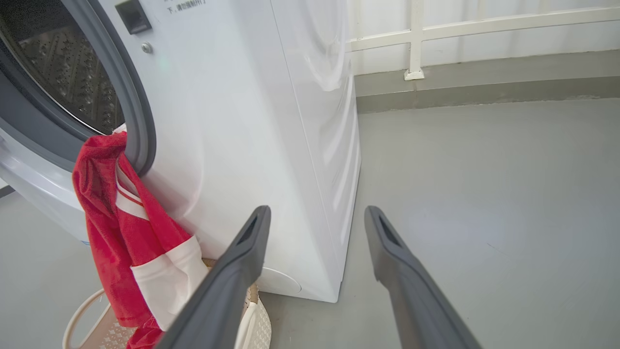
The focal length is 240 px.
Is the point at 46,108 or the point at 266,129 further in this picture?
the point at 46,108

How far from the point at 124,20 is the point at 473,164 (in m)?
0.790

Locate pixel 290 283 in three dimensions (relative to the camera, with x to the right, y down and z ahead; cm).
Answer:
(-3.2, 15.8, 41.6)

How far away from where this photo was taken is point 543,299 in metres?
0.388

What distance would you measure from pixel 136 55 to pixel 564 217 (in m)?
0.777

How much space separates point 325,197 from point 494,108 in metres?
0.896

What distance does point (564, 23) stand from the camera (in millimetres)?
774

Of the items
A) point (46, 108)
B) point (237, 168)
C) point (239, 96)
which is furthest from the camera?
point (46, 108)

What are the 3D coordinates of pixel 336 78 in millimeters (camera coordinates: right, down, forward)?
(48, -193, 402)

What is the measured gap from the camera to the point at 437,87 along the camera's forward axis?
2.981ft

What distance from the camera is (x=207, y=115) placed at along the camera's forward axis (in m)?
0.208

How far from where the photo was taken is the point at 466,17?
0.881 meters

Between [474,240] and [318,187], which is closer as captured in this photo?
[318,187]

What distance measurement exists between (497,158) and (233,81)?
2.526 ft

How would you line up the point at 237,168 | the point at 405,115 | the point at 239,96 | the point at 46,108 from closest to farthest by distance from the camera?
the point at 239,96, the point at 237,168, the point at 46,108, the point at 405,115

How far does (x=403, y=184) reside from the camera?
2.206ft

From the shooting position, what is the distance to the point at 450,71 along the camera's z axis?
1.001 metres

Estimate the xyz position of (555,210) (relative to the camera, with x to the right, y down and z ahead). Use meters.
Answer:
(0.551, 0.039, 0.506)

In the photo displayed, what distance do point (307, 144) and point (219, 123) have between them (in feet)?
0.310

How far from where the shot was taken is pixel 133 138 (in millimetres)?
279

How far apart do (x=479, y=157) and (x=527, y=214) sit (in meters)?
0.231

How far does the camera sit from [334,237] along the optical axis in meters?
0.412
